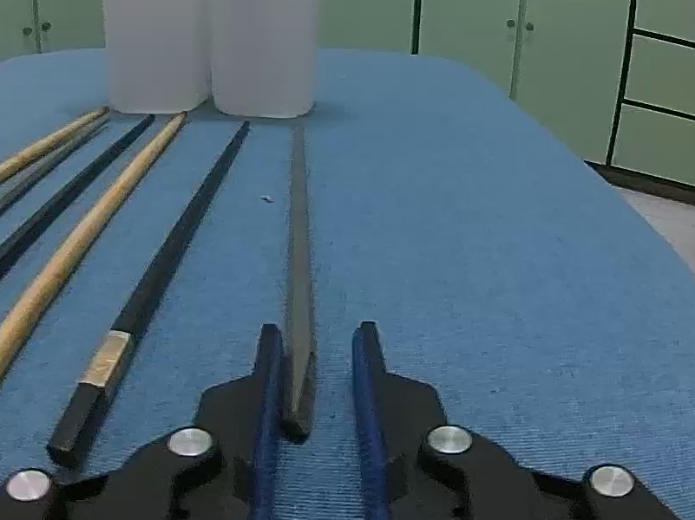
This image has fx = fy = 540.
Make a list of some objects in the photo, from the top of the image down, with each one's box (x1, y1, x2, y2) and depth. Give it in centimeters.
black chopstick: [47, 120, 250, 467]; 9.8 cm
black chopstick: [280, 123, 317, 443]; 11.1 cm

